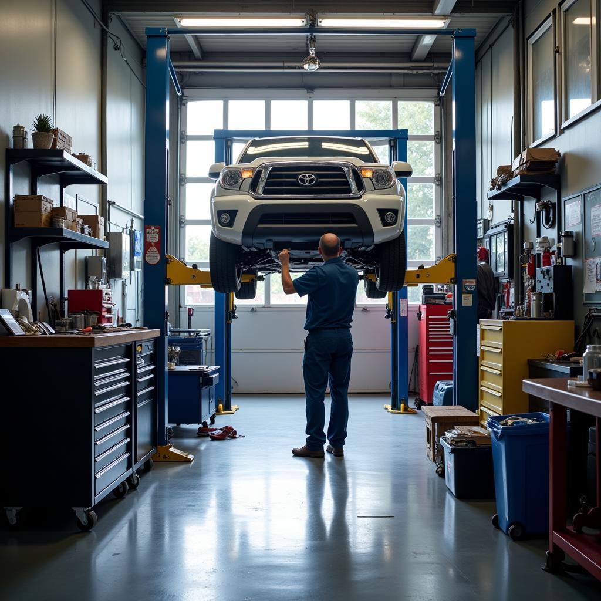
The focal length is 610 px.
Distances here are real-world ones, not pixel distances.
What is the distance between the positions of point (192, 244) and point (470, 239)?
5788 mm

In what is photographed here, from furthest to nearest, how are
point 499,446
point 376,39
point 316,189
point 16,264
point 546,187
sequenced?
point 376,39, point 546,187, point 16,264, point 316,189, point 499,446

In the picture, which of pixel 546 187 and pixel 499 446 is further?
pixel 546 187

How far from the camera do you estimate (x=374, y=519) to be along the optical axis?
3352 mm

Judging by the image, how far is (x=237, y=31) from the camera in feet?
16.8

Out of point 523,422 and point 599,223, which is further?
point 599,223

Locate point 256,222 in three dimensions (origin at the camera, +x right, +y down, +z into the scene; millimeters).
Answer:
(-279, -496, 3898)

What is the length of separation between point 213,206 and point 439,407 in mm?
2318

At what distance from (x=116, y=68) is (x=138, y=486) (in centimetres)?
572

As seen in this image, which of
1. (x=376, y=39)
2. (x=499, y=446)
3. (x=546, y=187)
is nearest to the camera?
(x=499, y=446)

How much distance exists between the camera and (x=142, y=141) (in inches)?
360

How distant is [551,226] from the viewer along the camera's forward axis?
5949 millimetres

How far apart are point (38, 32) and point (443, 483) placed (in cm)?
493

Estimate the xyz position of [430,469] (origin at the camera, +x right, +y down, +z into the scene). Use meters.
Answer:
(0.96, 1.25, 4.53)

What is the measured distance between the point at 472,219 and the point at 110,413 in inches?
121

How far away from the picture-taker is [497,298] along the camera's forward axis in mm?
7598

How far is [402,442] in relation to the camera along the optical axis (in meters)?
5.50

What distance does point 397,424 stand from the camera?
21.3 feet

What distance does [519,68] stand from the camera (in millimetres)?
7090

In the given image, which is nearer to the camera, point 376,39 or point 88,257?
point 88,257

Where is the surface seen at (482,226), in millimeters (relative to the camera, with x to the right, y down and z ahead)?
(2479, -1013, 8344)

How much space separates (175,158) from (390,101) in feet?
11.6

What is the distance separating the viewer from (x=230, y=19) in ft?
18.6
